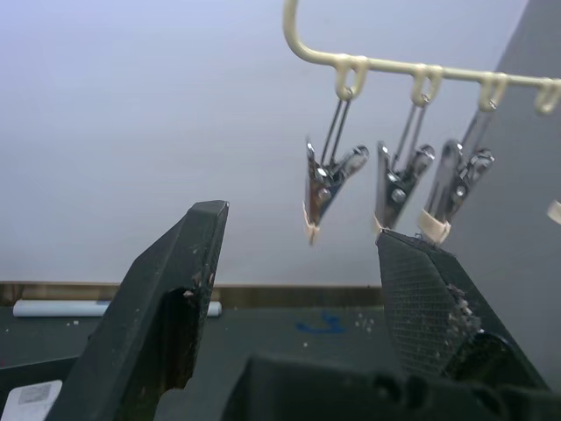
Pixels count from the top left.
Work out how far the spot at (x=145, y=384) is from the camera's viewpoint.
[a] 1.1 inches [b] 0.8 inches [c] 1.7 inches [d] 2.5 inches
d
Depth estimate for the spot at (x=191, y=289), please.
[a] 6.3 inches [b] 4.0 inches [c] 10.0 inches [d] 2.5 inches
d
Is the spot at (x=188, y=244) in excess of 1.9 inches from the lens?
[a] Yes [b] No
a
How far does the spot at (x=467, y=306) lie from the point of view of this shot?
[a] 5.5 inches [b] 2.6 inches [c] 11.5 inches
b
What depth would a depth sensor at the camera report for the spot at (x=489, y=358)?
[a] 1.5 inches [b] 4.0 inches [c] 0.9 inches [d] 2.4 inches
d
